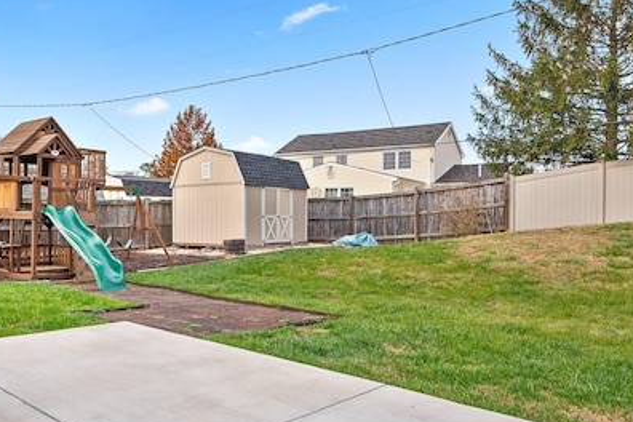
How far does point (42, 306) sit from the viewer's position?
6.17m

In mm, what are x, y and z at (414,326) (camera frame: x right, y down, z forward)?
(978, 1184, 5816)

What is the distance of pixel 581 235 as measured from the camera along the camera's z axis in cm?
1109

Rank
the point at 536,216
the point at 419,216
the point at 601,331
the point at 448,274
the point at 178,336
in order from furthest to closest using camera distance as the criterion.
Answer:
the point at 419,216 > the point at 536,216 > the point at 448,274 > the point at 601,331 > the point at 178,336

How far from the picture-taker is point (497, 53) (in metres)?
16.2

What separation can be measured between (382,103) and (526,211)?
6013mm

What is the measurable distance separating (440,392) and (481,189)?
504 inches

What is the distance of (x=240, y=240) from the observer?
15271 millimetres

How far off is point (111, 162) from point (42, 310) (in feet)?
111

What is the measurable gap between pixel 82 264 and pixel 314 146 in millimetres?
22711

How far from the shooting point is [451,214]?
1636 centimetres

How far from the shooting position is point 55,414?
9.21 ft

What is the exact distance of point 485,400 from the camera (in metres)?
3.55

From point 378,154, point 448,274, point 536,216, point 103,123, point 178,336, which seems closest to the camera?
point 178,336

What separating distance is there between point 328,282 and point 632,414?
632 centimetres

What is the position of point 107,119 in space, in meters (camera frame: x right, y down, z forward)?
(-9.92, -4.37, 24.75)

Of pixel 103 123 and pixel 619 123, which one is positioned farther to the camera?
pixel 103 123

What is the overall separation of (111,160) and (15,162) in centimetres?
2680

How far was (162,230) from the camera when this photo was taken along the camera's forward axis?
60.1ft

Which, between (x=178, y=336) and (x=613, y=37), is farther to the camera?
(x=613, y=37)

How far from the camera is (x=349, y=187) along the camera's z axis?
95.9 feet

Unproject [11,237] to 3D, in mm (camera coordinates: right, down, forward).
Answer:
(-6378, 566, 10682)

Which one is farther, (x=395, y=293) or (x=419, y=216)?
(x=419, y=216)
